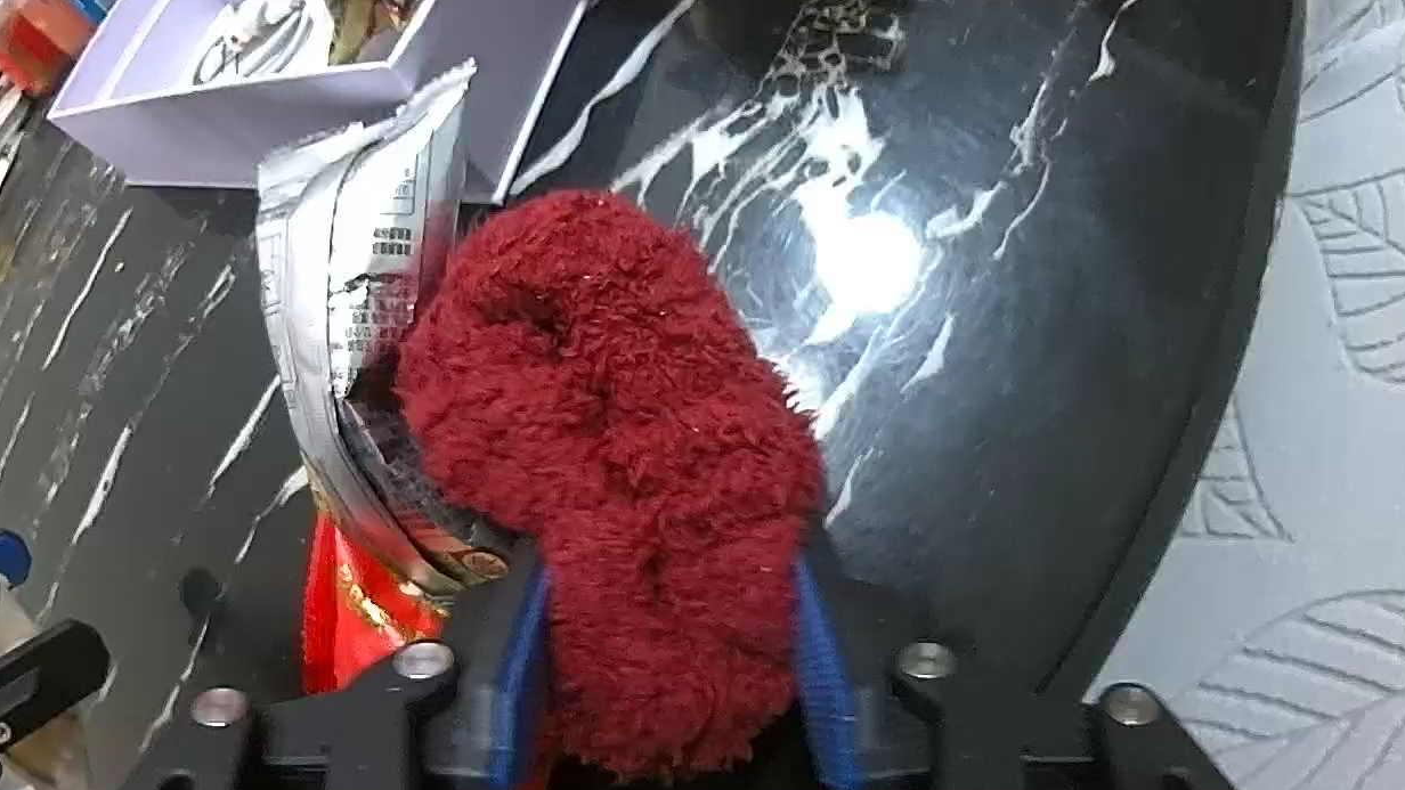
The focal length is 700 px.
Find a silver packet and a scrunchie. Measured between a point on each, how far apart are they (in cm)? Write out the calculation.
Silver packet: at (357, 212), depth ≈ 12.5 cm
Scrunchie: at (585, 391), depth ≈ 11.3 cm
Difference in the image plane ≈ 5.7 cm
Depth difference = 12.5 − 11.3 = 1.2 cm
Total distance = √(difference in the image plane² + depth difference²) = √(5.7² + 1.2²) = 5.8 cm
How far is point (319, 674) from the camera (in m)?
0.12
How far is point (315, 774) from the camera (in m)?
0.06
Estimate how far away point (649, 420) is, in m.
0.11
